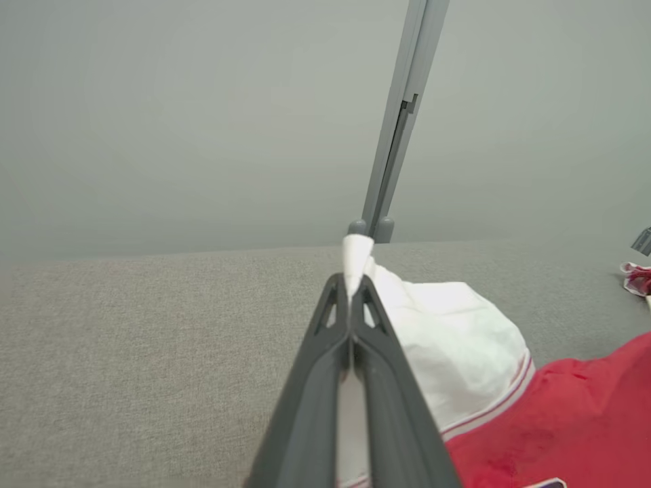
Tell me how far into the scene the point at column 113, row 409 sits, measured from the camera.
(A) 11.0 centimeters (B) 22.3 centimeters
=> B
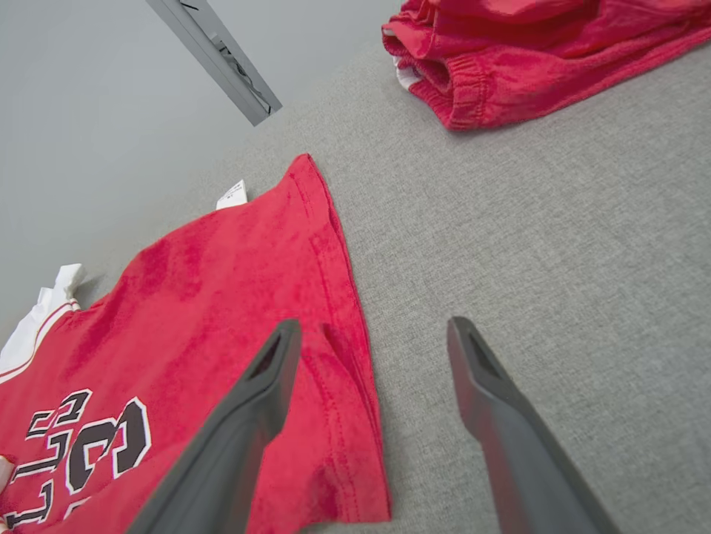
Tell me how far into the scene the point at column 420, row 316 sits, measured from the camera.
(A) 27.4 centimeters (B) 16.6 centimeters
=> B
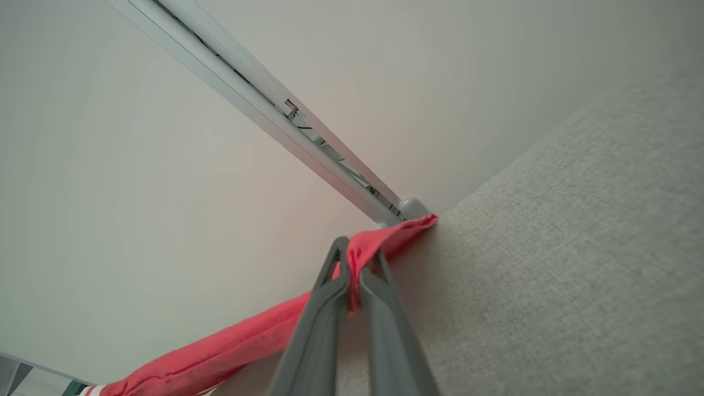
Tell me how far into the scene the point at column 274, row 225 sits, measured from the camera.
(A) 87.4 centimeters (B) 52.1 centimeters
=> B
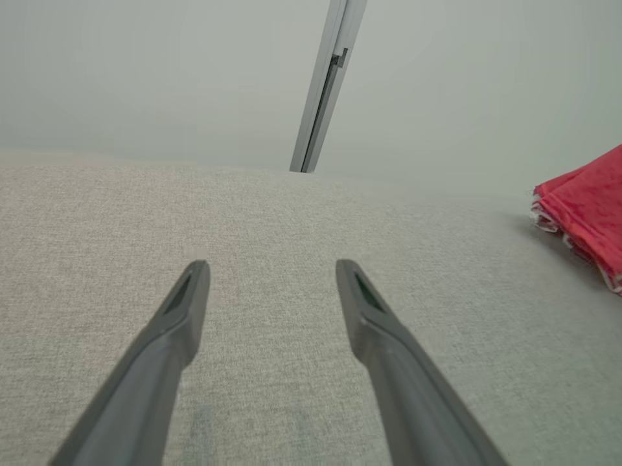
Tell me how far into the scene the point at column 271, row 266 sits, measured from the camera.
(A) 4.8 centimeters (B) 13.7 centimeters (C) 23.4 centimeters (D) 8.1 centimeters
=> C
